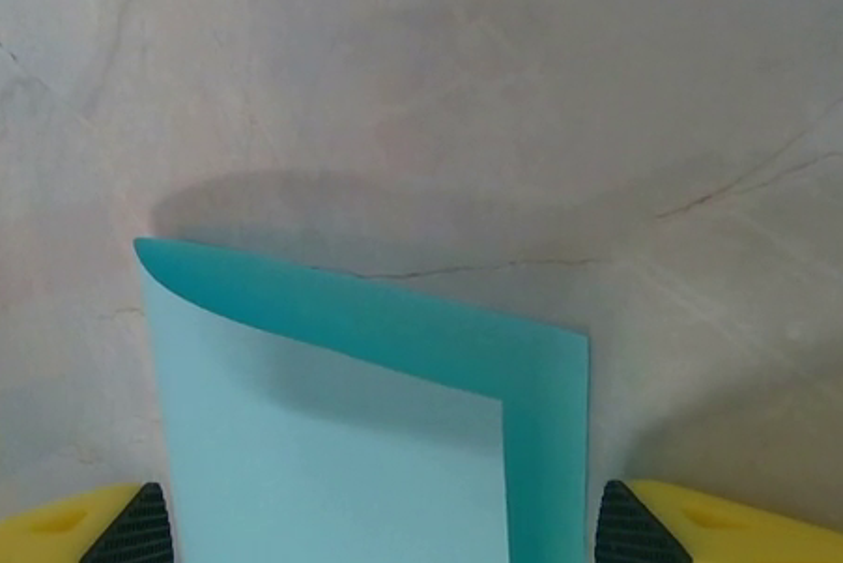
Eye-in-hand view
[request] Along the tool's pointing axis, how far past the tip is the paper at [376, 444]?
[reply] About 0.027 metres
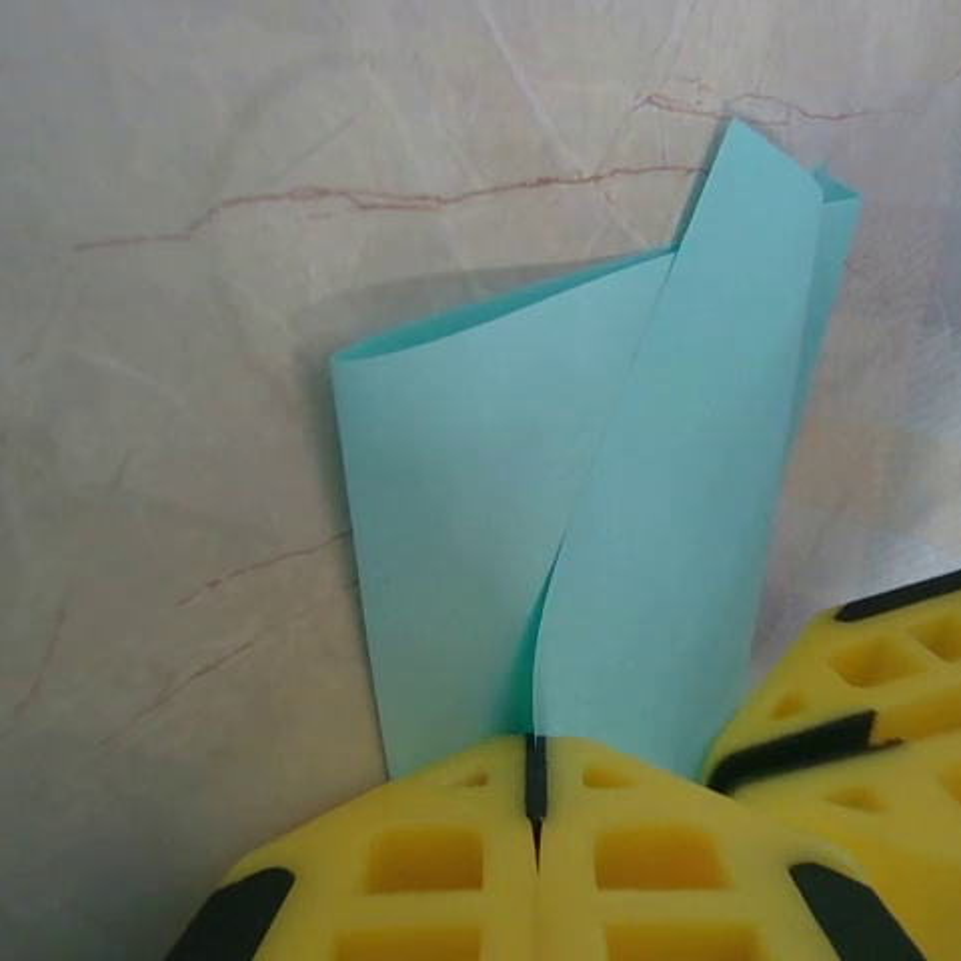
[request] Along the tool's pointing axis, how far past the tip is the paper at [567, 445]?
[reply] About 0.008 metres
